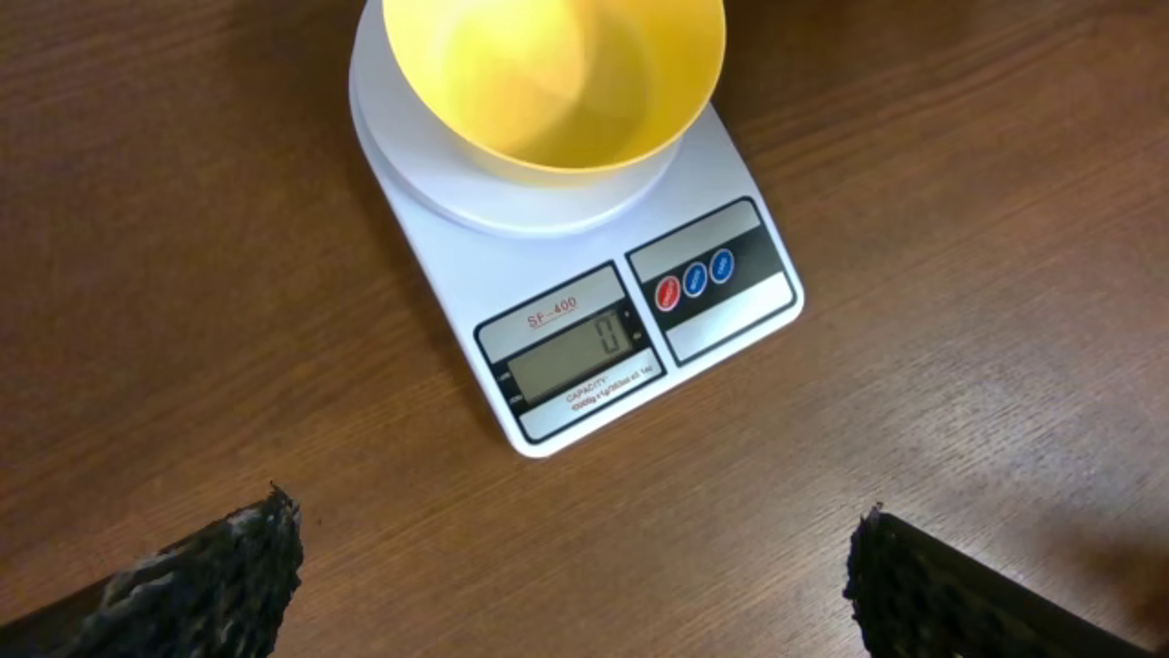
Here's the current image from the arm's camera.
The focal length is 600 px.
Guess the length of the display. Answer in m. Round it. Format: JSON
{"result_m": 0.05}
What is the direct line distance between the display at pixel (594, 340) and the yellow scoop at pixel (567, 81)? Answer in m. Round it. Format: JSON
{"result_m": 0.11}
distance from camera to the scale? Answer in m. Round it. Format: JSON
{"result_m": 0.26}
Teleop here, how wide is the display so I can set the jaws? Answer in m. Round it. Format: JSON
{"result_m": 0.02}
